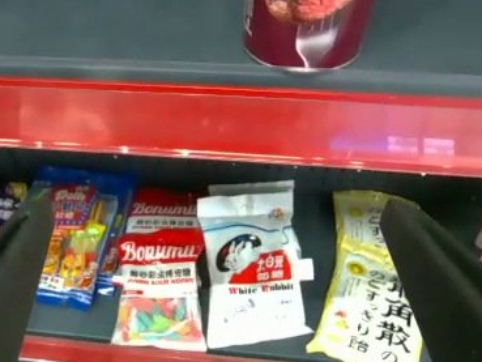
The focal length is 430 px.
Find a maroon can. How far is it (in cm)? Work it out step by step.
Location: (308, 24)
Endpoints: (244, 31), (363, 31)
Size in pixels = 363 - 244 = 119 px
Real size: about 5.9 cm
Distance from the camera = focal length * real size / size in pixels = 430 * 5.9 / 119 = 21.3 cm
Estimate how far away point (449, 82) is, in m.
0.213
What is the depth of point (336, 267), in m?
0.618
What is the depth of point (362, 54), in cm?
23.0
